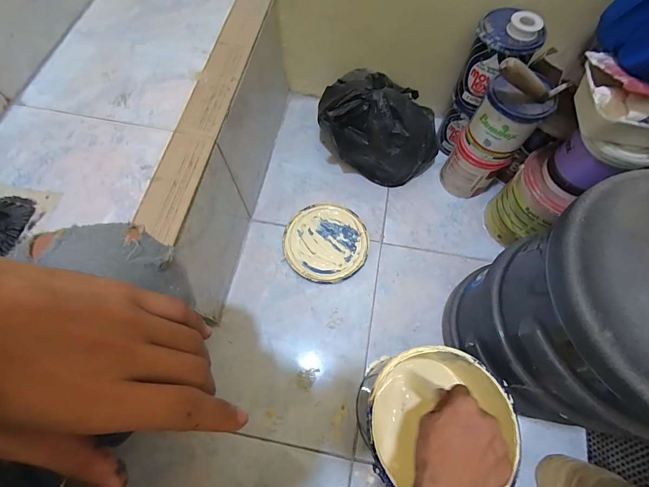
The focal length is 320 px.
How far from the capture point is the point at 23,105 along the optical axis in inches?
18.58

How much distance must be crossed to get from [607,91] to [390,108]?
313 millimetres

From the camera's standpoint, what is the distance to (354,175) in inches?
29.69

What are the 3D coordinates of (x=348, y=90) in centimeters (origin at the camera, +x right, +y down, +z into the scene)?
(4.6, -29.5, 61.3)

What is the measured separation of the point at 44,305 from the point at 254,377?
472 millimetres

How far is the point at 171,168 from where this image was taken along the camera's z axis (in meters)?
0.44

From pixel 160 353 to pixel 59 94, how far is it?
1.683 feet

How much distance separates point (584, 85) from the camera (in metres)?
0.43

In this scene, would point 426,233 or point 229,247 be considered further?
point 426,233

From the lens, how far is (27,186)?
1.385 feet

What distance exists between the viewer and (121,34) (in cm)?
53.5

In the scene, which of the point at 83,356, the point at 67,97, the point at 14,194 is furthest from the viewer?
the point at 67,97

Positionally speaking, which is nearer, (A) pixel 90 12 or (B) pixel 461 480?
(B) pixel 461 480

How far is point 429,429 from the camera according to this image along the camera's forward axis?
0.33m

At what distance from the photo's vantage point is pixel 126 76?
0.50 m

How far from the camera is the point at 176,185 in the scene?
43.3 centimetres

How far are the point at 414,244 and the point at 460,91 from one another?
1.062 feet

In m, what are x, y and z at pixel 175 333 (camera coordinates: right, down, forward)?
(-0.092, 0.056, 0.197)

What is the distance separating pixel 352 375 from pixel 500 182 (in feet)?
1.82

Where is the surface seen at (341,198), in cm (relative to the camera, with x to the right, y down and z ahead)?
(3.8, -10.2, 72.9)

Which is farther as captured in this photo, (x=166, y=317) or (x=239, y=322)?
(x=239, y=322)

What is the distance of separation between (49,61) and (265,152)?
378 mm

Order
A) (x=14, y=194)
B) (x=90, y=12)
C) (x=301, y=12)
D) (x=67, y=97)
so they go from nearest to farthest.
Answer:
(x=14, y=194) → (x=67, y=97) → (x=90, y=12) → (x=301, y=12)
